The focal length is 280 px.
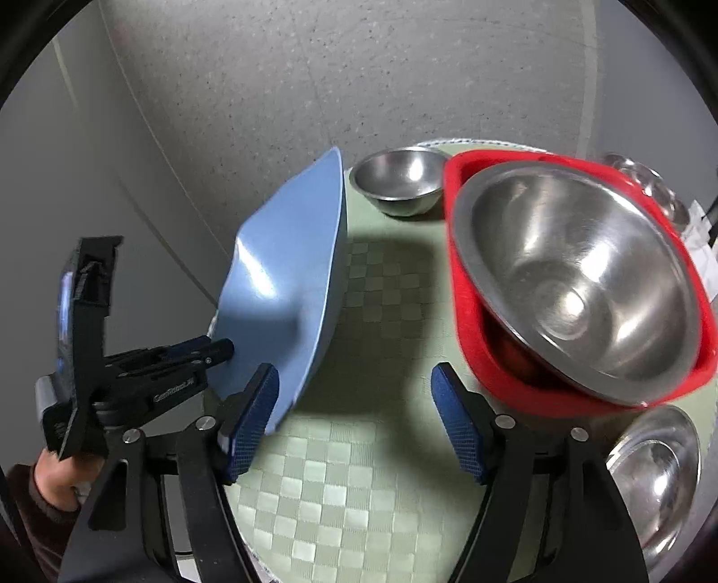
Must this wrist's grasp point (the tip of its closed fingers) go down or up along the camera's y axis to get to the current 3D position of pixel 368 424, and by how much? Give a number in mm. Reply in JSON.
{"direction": "down", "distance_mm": 44}

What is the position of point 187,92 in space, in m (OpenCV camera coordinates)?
(-0.659, -0.809, 0.682)

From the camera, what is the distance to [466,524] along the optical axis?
112 millimetres

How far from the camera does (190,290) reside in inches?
45.01

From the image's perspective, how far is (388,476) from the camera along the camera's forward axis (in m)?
0.143

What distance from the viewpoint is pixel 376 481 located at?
142 mm

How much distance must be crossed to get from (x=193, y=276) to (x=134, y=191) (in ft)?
1.691

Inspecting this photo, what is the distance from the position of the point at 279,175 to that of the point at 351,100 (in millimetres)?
443

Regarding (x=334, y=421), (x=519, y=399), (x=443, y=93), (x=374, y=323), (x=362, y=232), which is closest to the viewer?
(x=519, y=399)

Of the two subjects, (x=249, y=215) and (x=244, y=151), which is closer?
(x=244, y=151)

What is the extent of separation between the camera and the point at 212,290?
130.2 cm

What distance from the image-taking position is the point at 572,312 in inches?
6.83

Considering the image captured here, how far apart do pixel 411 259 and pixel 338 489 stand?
19.6 cm

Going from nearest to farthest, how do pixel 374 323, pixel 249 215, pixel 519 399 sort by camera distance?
pixel 519 399
pixel 374 323
pixel 249 215

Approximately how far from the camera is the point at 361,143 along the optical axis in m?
0.958

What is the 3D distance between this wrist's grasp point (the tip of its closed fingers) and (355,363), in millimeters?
70

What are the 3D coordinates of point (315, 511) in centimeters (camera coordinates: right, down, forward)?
(-2.6, 13.2, 13.4)

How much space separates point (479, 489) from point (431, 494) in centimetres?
3.0

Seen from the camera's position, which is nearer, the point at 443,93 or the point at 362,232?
the point at 362,232

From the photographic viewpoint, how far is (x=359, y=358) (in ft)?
0.658

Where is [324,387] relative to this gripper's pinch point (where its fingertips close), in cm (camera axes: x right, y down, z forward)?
(-2.5, 2.6, 6.3)

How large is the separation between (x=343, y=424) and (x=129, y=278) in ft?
3.572

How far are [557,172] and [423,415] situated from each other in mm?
219

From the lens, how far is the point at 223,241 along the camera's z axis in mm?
1336

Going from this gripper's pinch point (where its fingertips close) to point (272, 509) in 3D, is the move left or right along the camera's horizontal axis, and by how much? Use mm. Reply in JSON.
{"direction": "left", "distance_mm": 57}

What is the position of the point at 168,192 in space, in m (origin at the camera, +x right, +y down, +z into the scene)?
(-0.847, -0.488, 0.961)

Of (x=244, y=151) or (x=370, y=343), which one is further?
(x=244, y=151)
